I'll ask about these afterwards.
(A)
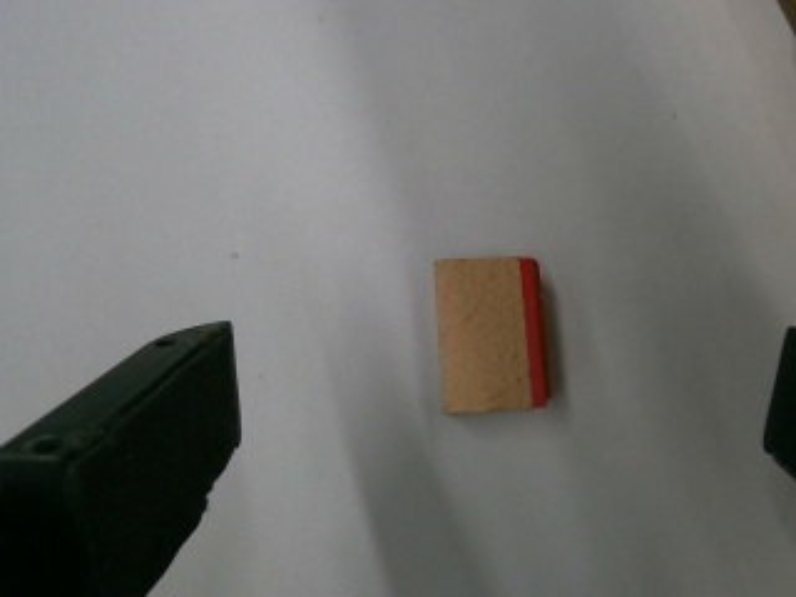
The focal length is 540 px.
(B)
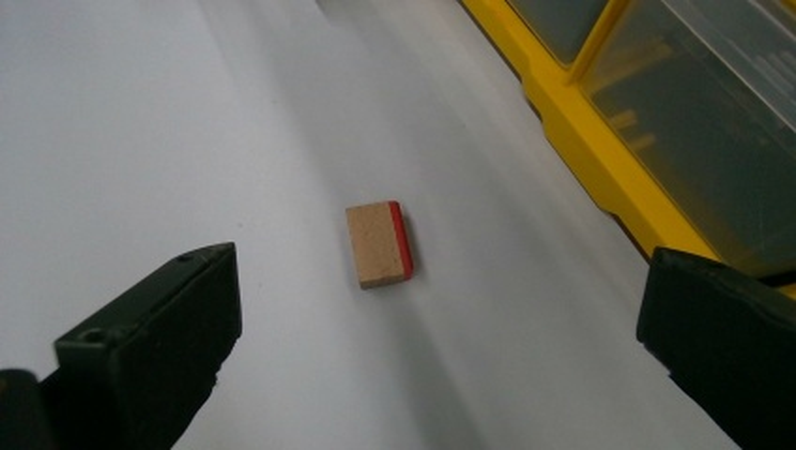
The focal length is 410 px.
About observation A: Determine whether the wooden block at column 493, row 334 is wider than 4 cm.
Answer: no
